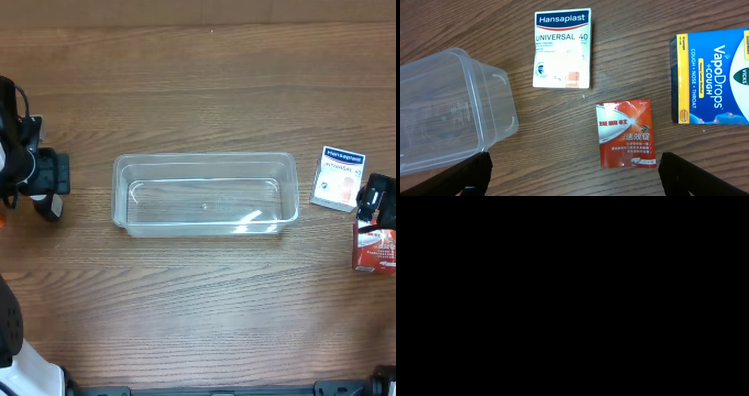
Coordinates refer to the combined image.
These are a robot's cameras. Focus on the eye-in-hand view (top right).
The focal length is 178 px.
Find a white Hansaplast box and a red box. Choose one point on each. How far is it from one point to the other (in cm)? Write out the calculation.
White Hansaplast box: pixel (562, 48), depth ≈ 23.6 cm
Red box: pixel (626, 133), depth ≈ 22.8 cm
Offset in the image plane ≈ 14.0 cm
Depth offset = 23.6 − 22.8 = 0.8 cm
Total distance = √(offset in the image plane² + depth offset²) = √(14.0² + 0.8²) = 14.0 cm
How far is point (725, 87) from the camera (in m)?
0.205
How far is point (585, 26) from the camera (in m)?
0.232
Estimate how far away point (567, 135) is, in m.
0.277
